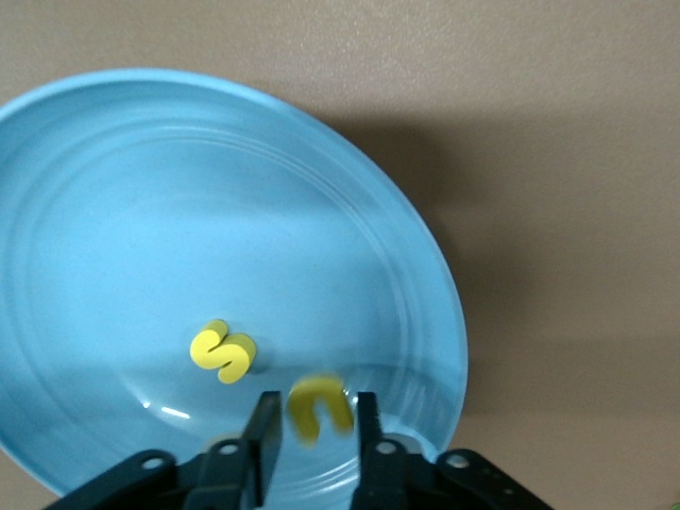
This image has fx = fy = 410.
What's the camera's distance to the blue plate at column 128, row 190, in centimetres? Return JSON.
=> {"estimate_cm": 14.7}
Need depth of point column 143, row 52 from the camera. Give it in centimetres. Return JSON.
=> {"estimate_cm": 13.6}
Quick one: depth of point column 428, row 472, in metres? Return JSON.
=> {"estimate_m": 0.113}
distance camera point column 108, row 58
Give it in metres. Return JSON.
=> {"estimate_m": 0.138}
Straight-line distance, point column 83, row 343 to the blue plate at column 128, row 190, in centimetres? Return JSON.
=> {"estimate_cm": 7.4}
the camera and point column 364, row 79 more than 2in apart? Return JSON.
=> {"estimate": true}
